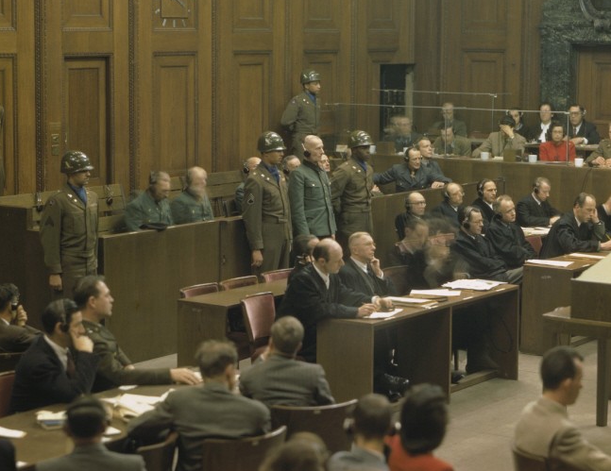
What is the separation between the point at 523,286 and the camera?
391 inches

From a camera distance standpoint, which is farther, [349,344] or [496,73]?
[496,73]

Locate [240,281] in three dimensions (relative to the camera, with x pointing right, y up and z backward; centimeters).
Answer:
(-46, -33, -910)

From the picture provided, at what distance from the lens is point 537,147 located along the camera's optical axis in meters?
14.0

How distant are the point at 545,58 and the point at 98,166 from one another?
6395mm

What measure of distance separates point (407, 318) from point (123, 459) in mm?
3577

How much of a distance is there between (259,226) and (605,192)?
13.9 feet

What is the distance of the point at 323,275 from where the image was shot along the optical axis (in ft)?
25.9

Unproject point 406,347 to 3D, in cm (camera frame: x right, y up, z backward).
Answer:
(68, -76, -866)

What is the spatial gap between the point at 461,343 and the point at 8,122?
4773 millimetres

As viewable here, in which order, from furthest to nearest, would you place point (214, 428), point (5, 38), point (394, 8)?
point (394, 8)
point (5, 38)
point (214, 428)

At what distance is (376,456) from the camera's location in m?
4.62

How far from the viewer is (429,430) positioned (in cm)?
468

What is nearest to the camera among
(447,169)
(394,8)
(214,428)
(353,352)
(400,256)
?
(214,428)

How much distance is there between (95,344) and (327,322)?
6.00 feet

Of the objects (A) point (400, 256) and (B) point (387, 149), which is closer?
(A) point (400, 256)

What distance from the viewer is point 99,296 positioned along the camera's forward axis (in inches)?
254

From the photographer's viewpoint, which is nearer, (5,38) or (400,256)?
(400,256)

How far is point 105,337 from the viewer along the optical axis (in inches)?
259

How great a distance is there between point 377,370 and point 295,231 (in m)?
2.59

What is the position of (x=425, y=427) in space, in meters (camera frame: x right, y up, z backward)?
(0.43, -0.69, -4.66)

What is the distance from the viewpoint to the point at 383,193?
1270 centimetres

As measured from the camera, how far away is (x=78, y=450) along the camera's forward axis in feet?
15.7
